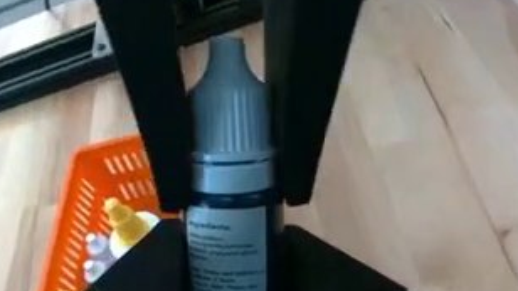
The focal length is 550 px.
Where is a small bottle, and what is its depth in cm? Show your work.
Position in the image: (229, 238)
Endpoints: (192, 180), (273, 180)
Apparent span = 273 - 192 = 81 px
Actual span ≈ 1.3 cm
Depth = focal length * actual span / apparent span = 550 * 1.3 / 81 = 8.8 cm
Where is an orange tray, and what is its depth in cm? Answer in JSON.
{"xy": [79, 253], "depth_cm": 34.8}
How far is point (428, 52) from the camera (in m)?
0.398
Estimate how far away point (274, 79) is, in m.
0.090
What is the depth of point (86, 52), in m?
0.543
